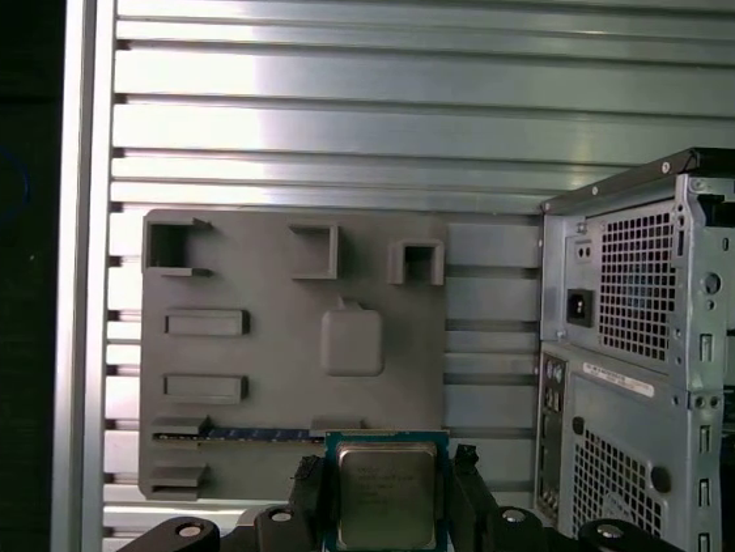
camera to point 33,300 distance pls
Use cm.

That's 119.4 cm.

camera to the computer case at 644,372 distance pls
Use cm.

That's 25.8 cm.

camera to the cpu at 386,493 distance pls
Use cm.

That's 15.3 cm.

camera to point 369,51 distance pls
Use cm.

That's 38.3 cm.

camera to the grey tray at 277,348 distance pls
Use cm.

That's 37.3 cm.

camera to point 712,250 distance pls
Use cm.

That's 21.7 cm.

